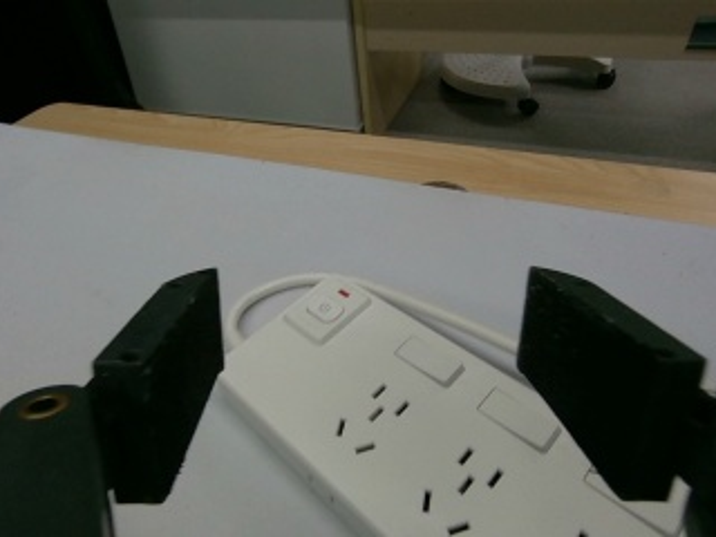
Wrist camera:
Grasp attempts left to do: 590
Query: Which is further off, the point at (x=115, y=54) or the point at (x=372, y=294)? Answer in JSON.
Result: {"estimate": "point at (x=115, y=54)"}
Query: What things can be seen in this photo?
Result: Power strip, cord, table, gripper jaws, chair base, cabinet
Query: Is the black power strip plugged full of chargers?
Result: No, the power strip is white and nothing is plugged into the sockets in view.
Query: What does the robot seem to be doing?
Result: Reaching for an object on the table
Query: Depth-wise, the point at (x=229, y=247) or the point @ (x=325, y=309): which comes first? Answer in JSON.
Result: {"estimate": "point @ (x=325, y=309)"}
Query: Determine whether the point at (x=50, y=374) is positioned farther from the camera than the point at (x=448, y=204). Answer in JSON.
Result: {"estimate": false}
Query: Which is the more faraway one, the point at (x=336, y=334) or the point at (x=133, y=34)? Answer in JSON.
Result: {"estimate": "point at (x=133, y=34)"}
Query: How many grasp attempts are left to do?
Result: There are 590 grasp attempts left to do.
